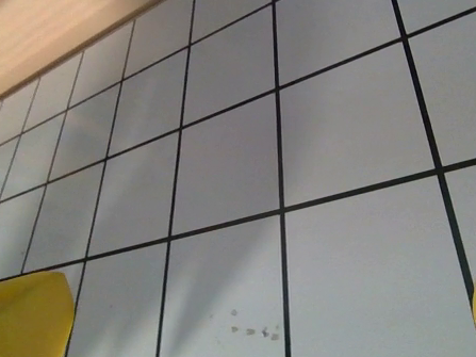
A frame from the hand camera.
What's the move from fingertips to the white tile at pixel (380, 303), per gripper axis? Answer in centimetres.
right 5.9, then down 10.0, then forward 8.7
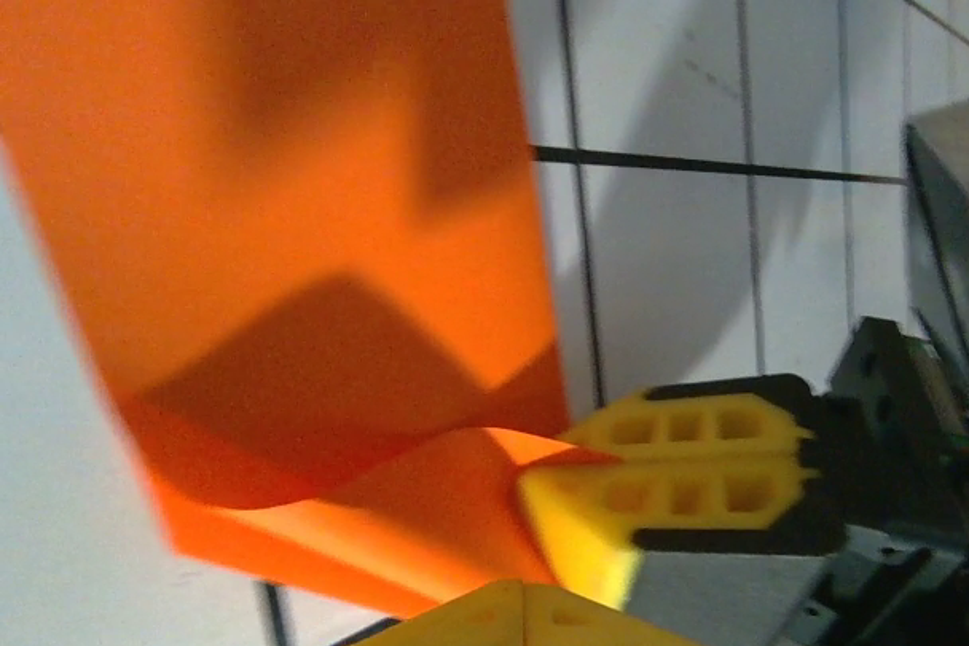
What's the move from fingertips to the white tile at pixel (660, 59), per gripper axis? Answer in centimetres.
right 4.5, then up 7.7, then forward 15.0
